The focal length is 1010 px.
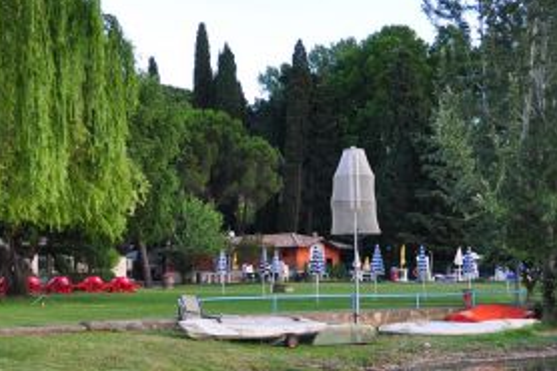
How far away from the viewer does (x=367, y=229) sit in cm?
2815

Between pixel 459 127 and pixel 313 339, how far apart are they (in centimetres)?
979

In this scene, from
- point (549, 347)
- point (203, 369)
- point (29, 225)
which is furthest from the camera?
point (29, 225)

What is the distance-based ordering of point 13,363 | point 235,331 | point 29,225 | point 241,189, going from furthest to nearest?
1. point 241,189
2. point 29,225
3. point 235,331
4. point 13,363

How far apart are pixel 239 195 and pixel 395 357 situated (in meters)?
45.0

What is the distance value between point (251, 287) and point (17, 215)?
132 feet

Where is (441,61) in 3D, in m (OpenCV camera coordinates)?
(5.91, -4.49, 37.60)

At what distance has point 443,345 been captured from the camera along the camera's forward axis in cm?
2856

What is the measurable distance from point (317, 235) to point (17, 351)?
61.8 meters

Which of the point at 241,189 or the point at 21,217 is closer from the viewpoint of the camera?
the point at 21,217

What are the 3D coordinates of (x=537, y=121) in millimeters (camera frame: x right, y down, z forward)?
(8526, -2079, 34170)

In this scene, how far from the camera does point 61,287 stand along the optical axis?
45.4 m

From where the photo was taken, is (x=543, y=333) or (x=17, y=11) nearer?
(x=17, y=11)

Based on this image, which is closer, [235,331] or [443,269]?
[235,331]

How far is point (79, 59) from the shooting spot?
13.3 meters

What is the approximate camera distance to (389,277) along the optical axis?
69.8m

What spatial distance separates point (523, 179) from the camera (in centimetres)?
3308

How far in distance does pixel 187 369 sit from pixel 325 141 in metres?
60.3

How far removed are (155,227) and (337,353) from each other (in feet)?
72.4

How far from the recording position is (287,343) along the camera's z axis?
2608cm

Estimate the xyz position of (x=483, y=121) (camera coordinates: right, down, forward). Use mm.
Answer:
(7060, -2181, 35641)

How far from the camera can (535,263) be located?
33.9 metres

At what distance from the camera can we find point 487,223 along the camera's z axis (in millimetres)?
33187
